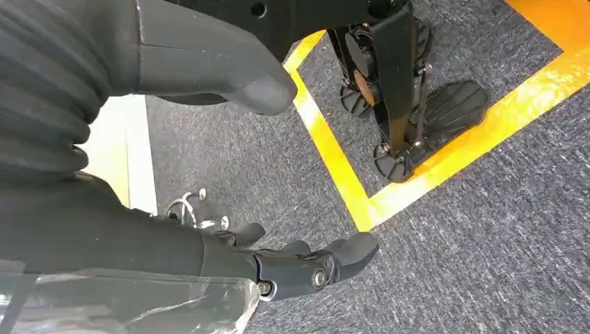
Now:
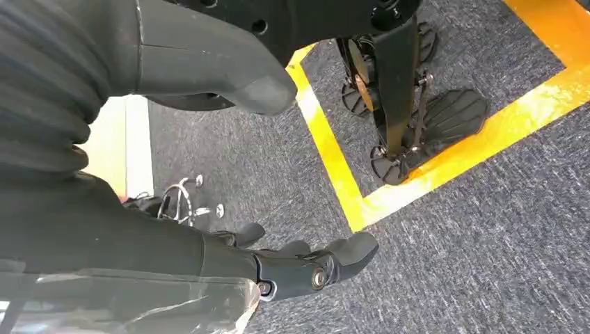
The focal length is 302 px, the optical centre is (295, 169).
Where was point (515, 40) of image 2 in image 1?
[509, 29]
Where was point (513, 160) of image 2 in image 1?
[518, 147]
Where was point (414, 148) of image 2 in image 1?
[417, 143]
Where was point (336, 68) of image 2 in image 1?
[333, 72]
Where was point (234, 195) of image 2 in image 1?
[238, 206]
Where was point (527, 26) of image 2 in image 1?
[520, 14]
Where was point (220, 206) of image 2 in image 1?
[224, 218]
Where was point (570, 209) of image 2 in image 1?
[582, 192]
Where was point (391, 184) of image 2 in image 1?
[396, 181]
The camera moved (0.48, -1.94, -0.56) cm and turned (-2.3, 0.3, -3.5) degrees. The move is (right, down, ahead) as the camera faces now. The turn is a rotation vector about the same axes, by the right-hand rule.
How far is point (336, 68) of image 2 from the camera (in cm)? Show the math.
In image 1: (333, 72)
Lens distortion: small
With the camera's turn undone = (333, 72) rotated by (2.3, -0.3, 3.5) degrees = (338, 61)
Disparity in y = 61 - 68 = -7 px, too small to triangulate
Depth by eye ≈ 91.5 cm
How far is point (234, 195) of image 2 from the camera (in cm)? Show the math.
In image 1: (238, 206)
Lens distortion: small
With the camera's turn undone = (238, 206) rotated by (2.3, -0.3, 3.5) degrees = (235, 190)
Disparity in y = 190 - 195 = -5 px, too small to triangulate
Depth by eye ≈ 115.9 cm
